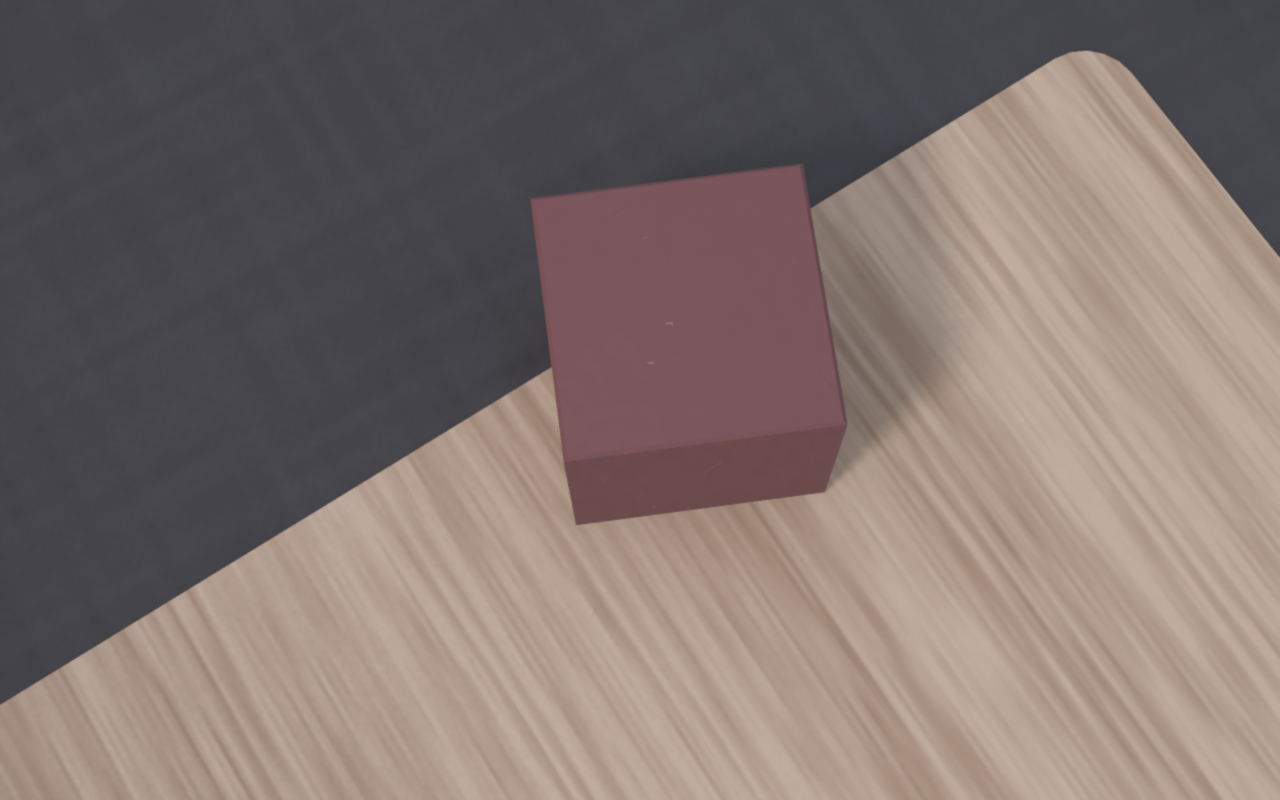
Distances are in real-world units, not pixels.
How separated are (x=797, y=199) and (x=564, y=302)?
0.038 meters

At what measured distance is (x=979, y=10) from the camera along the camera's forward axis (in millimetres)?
332

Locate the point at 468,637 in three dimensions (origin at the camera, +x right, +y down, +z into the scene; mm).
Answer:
(-27, 38, 300)

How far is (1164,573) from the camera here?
0.990 ft

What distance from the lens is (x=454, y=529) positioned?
1.001ft

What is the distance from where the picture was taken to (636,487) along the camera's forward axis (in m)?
0.286

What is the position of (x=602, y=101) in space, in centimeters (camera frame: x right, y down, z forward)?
(-0.7, -5.2, 32.8)

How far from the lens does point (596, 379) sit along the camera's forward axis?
0.884 ft

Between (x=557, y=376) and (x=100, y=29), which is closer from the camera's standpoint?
(x=557, y=376)

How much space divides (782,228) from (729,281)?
1.1 centimetres

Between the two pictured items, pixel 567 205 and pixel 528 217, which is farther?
pixel 528 217

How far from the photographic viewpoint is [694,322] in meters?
0.272

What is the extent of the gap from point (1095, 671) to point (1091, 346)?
54mm

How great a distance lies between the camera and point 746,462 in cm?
28.0

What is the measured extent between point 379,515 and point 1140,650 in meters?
0.124

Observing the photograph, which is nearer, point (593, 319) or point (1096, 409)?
point (593, 319)

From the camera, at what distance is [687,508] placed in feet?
0.996
